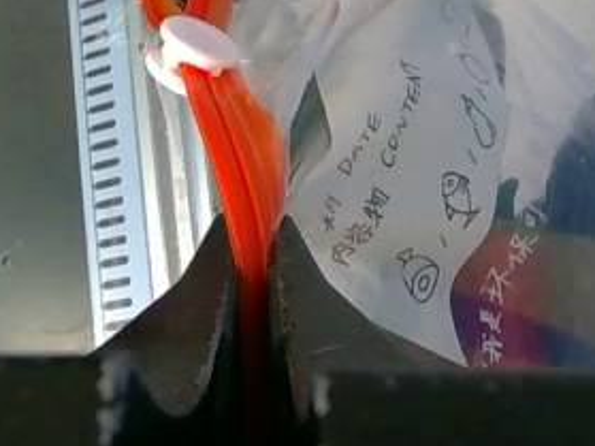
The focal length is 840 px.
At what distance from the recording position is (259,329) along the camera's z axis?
93 millimetres

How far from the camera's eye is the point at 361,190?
0.165 m

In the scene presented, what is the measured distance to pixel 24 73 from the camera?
0.494m

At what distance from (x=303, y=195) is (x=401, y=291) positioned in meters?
0.029

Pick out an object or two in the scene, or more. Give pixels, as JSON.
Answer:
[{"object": "zip-top bag", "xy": [485, 171]}, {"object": "food", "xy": [591, 203]}]

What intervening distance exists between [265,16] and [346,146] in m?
0.032

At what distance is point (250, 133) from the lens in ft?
0.452

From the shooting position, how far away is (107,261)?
0.459 metres

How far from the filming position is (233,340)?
89 millimetres

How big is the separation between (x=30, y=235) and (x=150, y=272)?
0.085 meters

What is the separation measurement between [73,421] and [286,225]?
9.9cm

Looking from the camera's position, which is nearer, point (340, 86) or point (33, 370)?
point (33, 370)

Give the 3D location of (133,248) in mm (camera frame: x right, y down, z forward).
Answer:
(-89, 13, 453)

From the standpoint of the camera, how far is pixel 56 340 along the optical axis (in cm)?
46.7

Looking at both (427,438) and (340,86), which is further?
(340,86)

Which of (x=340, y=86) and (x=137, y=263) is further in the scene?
(x=137, y=263)

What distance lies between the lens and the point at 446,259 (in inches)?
7.02

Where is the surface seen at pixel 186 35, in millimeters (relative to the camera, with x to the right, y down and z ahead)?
(-21, -35, 151)
